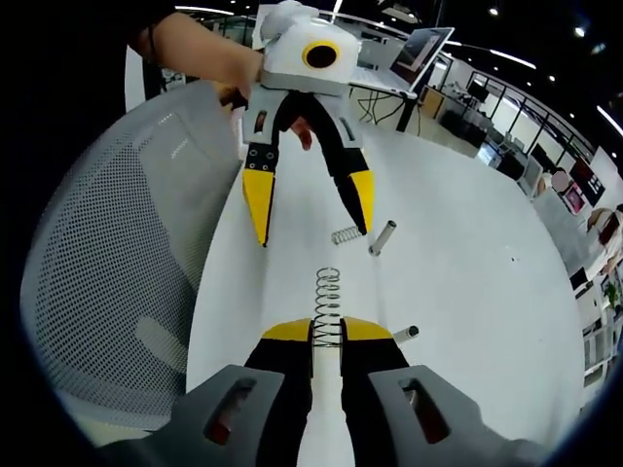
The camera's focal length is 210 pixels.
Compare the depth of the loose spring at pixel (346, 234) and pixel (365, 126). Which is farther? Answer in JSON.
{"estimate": "pixel (365, 126)"}
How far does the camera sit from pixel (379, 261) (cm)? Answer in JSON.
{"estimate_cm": 25.7}
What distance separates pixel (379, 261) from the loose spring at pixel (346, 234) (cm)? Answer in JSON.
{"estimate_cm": 5.6}
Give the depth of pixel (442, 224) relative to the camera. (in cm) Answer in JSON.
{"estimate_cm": 32.9}
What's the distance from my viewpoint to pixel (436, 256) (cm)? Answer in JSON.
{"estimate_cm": 27.9}
